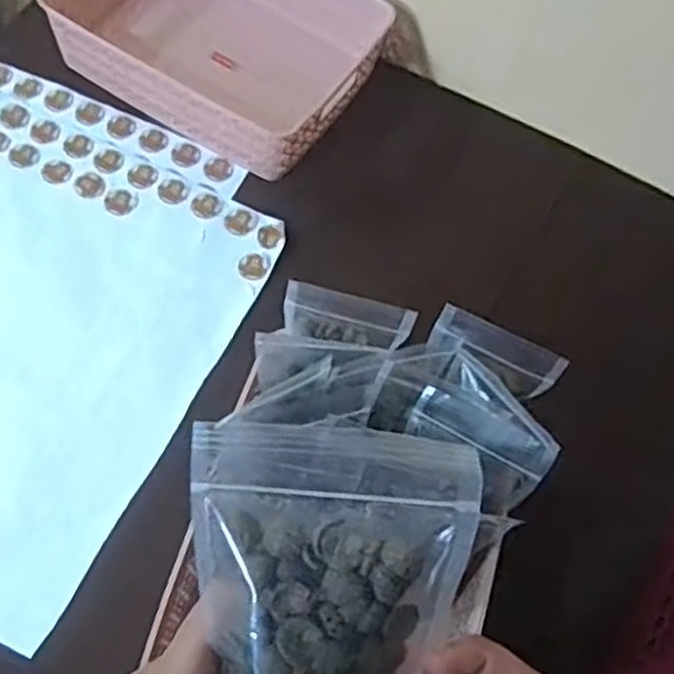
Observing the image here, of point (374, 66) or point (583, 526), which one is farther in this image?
point (374, 66)

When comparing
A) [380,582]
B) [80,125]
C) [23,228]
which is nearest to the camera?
[380,582]

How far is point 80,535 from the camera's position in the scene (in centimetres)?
63.4

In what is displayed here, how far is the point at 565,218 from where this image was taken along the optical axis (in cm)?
92.3

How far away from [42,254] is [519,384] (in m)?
0.476

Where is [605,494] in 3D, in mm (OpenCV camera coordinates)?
(281, 169, 826)

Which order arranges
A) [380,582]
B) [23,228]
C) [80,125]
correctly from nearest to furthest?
[380,582] → [23,228] → [80,125]

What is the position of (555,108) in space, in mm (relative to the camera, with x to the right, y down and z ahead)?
(245, -255, 946)

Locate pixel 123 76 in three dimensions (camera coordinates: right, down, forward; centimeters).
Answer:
(-22.6, -26.9, 82.9)

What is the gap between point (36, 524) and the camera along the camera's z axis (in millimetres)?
633

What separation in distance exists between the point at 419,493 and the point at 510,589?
61.9 cm

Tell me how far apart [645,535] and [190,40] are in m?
0.733

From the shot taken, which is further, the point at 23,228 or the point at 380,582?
the point at 23,228

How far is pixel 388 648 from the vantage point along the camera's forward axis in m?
0.265

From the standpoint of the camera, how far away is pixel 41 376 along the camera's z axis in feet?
2.312

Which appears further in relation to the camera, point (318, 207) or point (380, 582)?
point (318, 207)

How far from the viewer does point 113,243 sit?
0.780 metres

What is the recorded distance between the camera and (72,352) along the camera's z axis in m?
0.719

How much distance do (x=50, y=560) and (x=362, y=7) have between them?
2.123 ft

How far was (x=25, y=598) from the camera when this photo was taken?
59.7cm

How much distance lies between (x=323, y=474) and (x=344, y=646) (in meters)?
0.060

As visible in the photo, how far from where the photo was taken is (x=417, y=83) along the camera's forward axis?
93.9 centimetres

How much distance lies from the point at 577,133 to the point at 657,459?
37.6 cm
